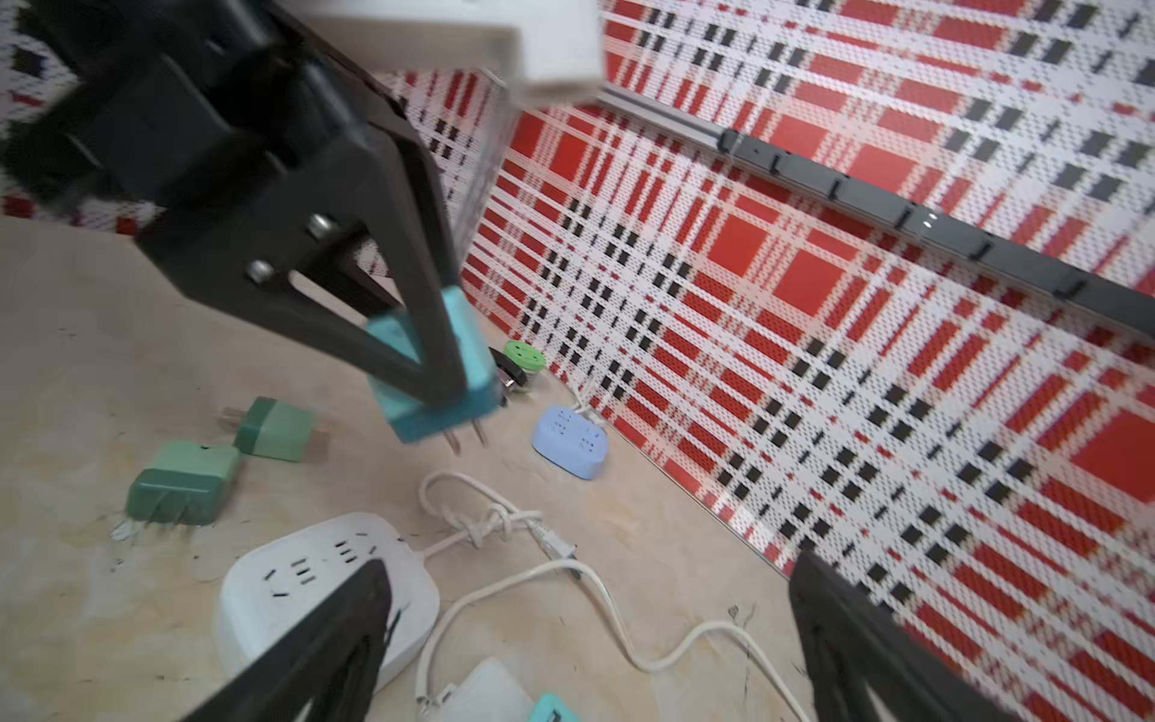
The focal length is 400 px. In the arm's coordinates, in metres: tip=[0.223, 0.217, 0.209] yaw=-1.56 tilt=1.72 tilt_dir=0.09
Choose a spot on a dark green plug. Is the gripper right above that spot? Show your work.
Dark green plug: pixel (179, 487)
Where the gripper would land: below the image
Error right in the image ≈ -0.184 m
Error up in the image ≈ 0.140 m
Image right, in the arm's axes = (cos(yaw), sin(yaw)) = (cos(-1.56), sin(-1.56)) = (0.011, -1.000)
Image up, in the arm's axes = (-sin(yaw), cos(yaw)) = (1.000, 0.011)
Move = error right * image right + error up * image up = -0.184 * (0.011, -1.000) + 0.140 * (1.000, 0.011) = (0.138, 0.186) m
Goal = tip + move = (0.223, 0.217) + (0.138, 0.186) = (0.361, 0.403) m
Length of the move = sqrt(0.138^2 + 0.186^2) = 0.232 m
Lined up (within 0.02 m)? 0.232 >= 0.02, so no
